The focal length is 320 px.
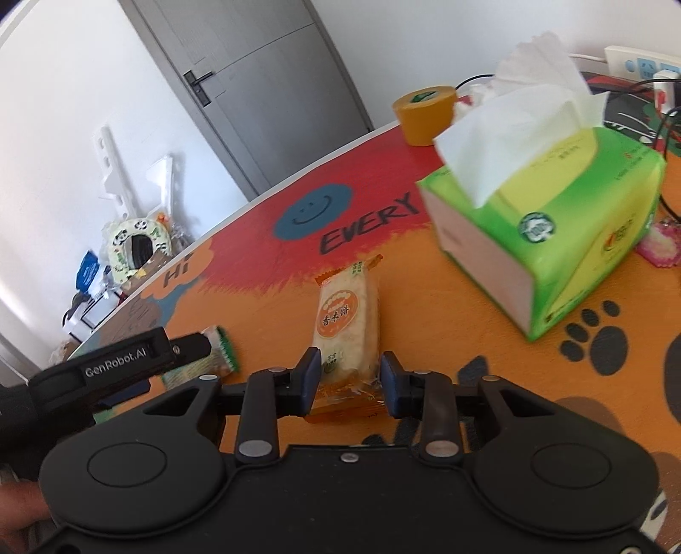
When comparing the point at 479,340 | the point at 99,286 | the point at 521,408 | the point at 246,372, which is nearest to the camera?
the point at 521,408

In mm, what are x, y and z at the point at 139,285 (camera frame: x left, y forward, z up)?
(1116, 1432, -23)

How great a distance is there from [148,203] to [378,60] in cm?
141.6

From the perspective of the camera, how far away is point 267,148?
5.282 ft

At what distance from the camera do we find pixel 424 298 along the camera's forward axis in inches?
7.53

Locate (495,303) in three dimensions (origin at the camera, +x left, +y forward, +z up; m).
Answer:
(-0.082, 0.166, -0.013)

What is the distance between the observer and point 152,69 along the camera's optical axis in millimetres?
1125

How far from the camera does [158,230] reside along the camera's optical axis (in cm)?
135.3

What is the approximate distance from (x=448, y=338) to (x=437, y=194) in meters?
0.076

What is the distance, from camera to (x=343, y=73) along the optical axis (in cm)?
148.4

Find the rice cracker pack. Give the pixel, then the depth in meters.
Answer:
[346,328], 0.146 meters

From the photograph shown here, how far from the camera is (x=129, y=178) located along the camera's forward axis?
1.396 metres

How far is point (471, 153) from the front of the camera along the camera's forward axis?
0.431 ft

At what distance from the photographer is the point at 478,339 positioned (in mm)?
157

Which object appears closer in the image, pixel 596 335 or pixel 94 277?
pixel 596 335

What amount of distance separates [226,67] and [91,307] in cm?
164.9

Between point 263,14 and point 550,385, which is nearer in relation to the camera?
point 550,385

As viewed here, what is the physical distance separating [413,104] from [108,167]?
5.684ft
